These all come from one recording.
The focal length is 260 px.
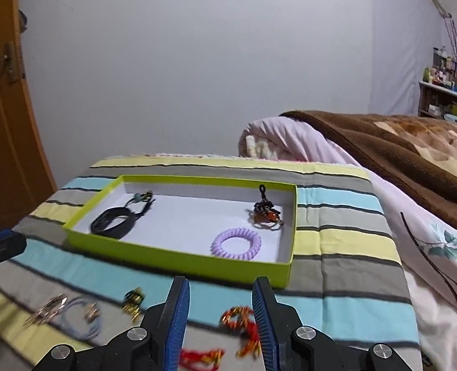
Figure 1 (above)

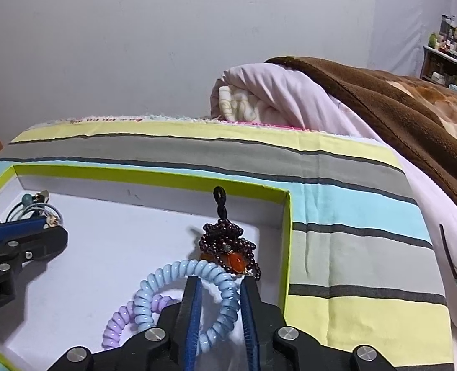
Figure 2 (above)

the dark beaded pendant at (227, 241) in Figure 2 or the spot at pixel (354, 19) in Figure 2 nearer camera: The dark beaded pendant at (227, 241) in Figure 2
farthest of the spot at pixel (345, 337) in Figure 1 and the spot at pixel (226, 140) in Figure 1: The spot at pixel (226, 140) in Figure 1
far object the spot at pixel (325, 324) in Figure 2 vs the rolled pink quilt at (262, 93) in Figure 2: The rolled pink quilt at (262, 93) in Figure 2
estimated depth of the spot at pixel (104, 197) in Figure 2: 19.8 centimetres
